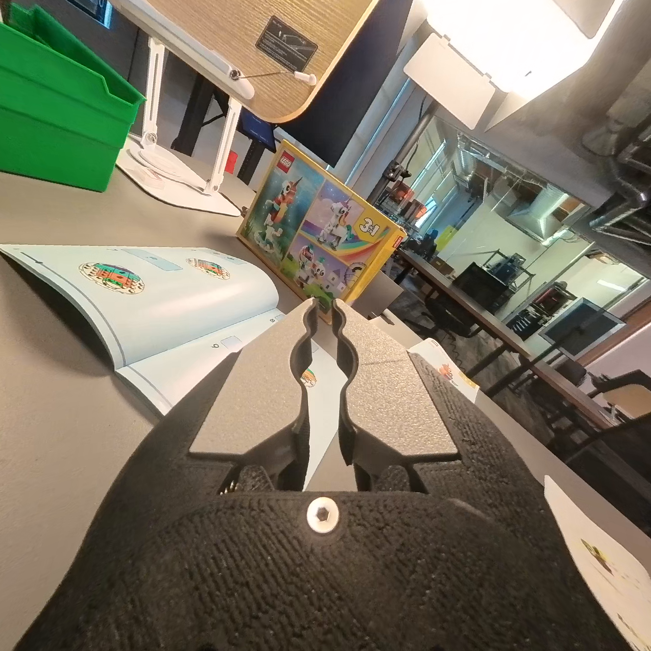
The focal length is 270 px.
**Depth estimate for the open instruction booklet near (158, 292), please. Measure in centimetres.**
19.0 centimetres

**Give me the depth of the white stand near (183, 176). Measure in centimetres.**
44.8 centimetres

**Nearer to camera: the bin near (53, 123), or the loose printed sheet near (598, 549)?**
the bin

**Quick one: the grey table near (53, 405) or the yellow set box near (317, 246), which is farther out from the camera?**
the yellow set box

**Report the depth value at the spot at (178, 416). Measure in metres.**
0.073 metres

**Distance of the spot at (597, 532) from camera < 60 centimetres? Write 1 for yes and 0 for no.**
1

